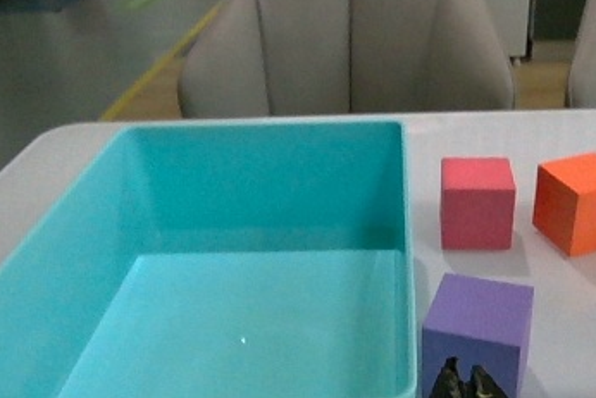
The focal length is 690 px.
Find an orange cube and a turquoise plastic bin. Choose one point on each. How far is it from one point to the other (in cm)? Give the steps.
Orange cube: pixel (583, 212), depth ≈ 54.6 cm
Turquoise plastic bin: pixel (188, 354), depth ≈ 47.5 cm
Difference in the image plane ≈ 30.9 cm
Depth difference = 54.6 - 47.5 = 7.1 cm
Total distance = √(difference in the image plane² + depth difference²) = √(30.9² + 7.1²) = 31.7 cm
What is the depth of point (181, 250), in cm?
58.5
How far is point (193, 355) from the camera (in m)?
0.473
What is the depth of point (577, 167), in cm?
56.9
